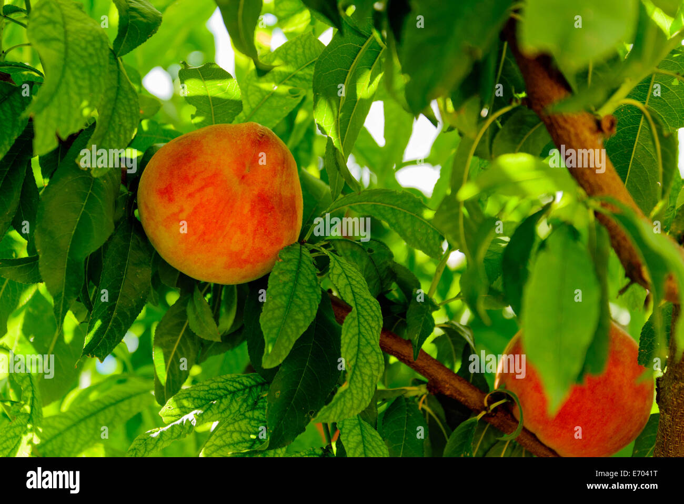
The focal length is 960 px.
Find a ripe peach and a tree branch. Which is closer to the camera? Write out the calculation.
Ripe peach: pixel (222, 202), depth ~ 42.4 cm
Tree branch: pixel (449, 384), depth ~ 48.3 cm
Depths: 42.4 < 48.3
Closer: ripe peach
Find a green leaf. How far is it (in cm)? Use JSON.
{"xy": [72, 226], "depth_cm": 41.0}
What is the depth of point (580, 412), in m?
0.470
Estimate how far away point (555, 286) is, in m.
0.283
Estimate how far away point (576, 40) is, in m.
0.252
